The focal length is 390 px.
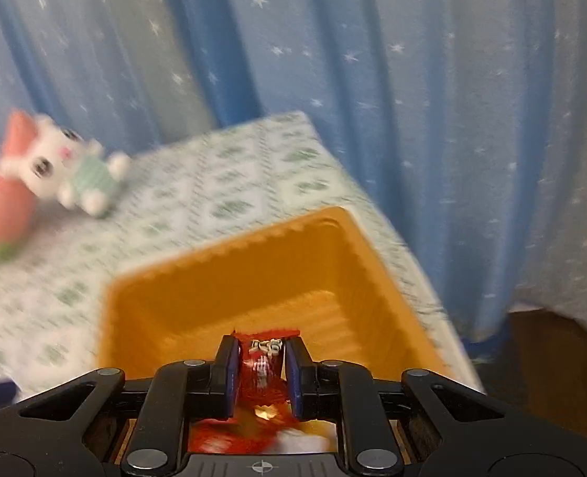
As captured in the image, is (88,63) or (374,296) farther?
(88,63)

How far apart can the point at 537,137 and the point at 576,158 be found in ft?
0.55

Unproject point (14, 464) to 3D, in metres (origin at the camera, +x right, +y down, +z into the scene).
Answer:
(-0.044, 0.036, 0.043)

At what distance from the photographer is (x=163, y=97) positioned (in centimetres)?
67.6

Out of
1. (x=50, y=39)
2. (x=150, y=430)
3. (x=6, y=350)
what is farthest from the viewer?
(x=50, y=39)

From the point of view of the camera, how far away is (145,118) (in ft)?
2.58

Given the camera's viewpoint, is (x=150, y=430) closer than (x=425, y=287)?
Yes

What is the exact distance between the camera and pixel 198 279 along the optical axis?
323mm

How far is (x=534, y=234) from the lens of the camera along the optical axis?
931 mm

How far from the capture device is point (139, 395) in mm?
80

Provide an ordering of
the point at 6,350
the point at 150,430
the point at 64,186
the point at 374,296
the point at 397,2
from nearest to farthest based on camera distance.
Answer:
the point at 150,430
the point at 374,296
the point at 6,350
the point at 64,186
the point at 397,2

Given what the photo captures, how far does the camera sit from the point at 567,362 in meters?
0.94

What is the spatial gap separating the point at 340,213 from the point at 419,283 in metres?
0.09

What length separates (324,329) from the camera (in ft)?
1.03

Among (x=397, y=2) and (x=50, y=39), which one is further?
(x=50, y=39)

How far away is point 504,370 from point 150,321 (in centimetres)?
104.9

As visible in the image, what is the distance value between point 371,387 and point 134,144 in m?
0.86

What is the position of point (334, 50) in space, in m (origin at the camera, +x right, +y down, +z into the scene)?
(0.082, -0.354, 0.680)

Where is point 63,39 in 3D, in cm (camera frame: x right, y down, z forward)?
(-47.6, -43.0, 65.0)

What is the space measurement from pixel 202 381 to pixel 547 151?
95.5cm

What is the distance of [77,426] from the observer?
5.8cm

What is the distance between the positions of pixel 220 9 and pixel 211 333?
2.000 feet

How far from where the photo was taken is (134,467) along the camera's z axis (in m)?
0.05
